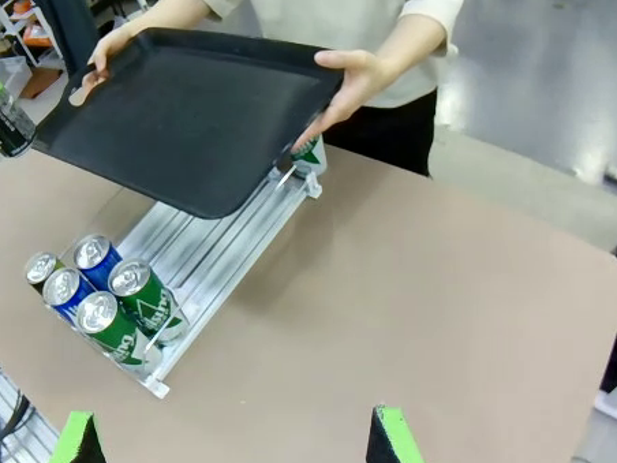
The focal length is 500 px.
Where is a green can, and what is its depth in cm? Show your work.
Pixel: (101, 320)
Opposite edges: (101, 346), (132, 321)
Size in pixels = √((132 - 101)² + (346 - 321)²) = 40 px
Actual size ≈ 4.5 cm
Distance from the camera = focal length · actual size / size in pixels = 500 · 4.5 / 40 = 56.2 cm
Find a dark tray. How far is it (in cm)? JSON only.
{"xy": [198, 111], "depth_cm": 61.1}
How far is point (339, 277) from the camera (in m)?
0.64
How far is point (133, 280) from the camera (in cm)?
54.0
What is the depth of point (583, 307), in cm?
52.3
